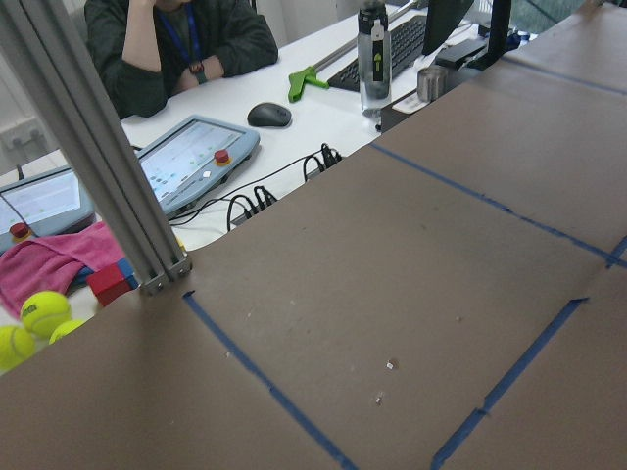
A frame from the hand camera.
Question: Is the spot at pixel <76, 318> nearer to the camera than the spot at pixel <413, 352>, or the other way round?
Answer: the spot at pixel <413, 352>

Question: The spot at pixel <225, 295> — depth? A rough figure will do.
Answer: 0.57 m

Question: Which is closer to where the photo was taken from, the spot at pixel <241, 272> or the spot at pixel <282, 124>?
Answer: the spot at pixel <241, 272>

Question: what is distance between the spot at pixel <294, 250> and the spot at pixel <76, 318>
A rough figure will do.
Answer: 0.36 m

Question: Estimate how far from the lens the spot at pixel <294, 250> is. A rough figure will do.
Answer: 0.62 m

